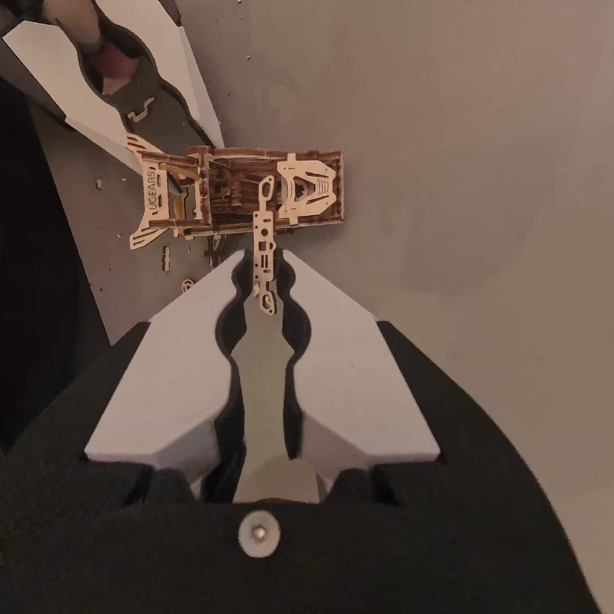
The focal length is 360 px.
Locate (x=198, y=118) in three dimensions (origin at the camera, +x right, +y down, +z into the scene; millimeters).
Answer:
(-58, -99, 175)

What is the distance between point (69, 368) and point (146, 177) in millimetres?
278

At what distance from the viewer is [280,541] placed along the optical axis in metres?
0.052

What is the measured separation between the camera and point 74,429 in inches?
2.50

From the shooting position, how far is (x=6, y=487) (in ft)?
0.178

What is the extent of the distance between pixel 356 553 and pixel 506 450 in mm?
36

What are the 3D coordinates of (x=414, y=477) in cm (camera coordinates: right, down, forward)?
(1.7, 2.8, 6.5)

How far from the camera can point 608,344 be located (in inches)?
6.55

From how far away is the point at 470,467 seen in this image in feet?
0.222

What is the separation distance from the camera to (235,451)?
260 mm

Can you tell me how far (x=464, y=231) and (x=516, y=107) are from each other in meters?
0.055

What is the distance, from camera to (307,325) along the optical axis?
0.312 ft

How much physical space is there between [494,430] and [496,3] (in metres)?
0.181

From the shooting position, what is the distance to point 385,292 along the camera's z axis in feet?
0.653

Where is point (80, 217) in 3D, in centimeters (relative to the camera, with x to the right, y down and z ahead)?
(-20.5, -8.1, 29.1)

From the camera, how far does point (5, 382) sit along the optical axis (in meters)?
0.279
